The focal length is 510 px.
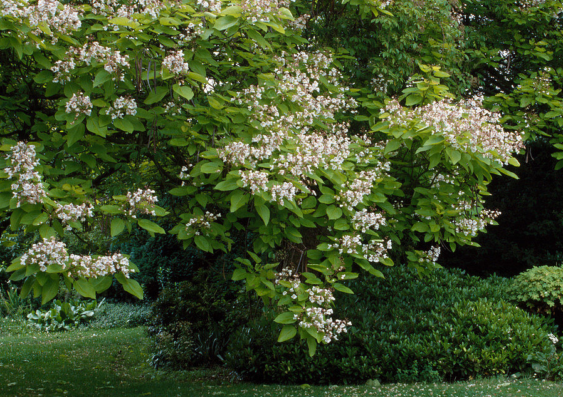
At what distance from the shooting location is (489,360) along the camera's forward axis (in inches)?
215

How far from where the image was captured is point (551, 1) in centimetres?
680

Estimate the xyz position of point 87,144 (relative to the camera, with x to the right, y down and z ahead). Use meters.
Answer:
(-1.63, -0.46, 4.35)

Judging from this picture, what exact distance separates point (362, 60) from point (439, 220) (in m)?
2.33

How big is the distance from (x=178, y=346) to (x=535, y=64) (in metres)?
6.64

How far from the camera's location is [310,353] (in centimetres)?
380

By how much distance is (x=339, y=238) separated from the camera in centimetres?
428

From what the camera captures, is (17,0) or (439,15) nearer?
(17,0)

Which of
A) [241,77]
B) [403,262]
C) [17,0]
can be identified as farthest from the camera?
[403,262]

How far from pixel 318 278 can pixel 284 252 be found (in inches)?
74.4

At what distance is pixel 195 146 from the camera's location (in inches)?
162

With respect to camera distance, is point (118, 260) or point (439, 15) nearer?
point (118, 260)

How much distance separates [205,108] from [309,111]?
111cm

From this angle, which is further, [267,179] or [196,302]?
[196,302]

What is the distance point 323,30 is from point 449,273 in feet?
12.5

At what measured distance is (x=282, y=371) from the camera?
565cm

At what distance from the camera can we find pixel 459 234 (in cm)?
488

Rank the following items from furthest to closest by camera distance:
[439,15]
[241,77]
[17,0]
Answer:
[439,15]
[241,77]
[17,0]

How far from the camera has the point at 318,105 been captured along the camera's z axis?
15.5 feet

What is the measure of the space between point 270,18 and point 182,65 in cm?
72

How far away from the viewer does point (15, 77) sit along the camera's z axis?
4.59m

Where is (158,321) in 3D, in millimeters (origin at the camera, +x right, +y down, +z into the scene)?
(-2113, 2126, 8983)

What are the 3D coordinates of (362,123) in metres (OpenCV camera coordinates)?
(0.98, -0.90, 6.09)
